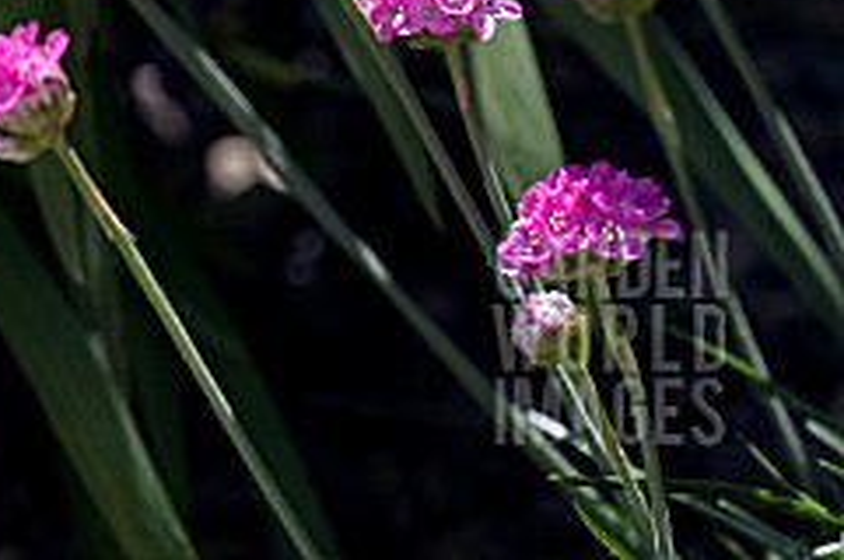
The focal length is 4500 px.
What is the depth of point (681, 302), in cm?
57.8
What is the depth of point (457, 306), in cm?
70.4
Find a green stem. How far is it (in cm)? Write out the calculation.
Position in the image: (705, 239)
Edge pixels: (625, 19), (803, 481)
Apparent size = √((803 − 625)² + (481 − 19)²) = 495 px
True size ≈ 5.9 cm
Distance from the camera = focal length × true size / apparent size = 4500 × 5.9 / 495 = 53.6 cm
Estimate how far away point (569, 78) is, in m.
0.753
